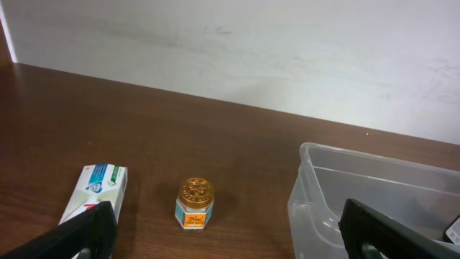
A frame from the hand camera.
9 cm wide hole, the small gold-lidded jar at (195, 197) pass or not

Yep

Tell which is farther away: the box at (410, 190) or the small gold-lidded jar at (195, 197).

The box

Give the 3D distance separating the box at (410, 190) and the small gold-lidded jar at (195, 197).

Approx. 29.0 cm

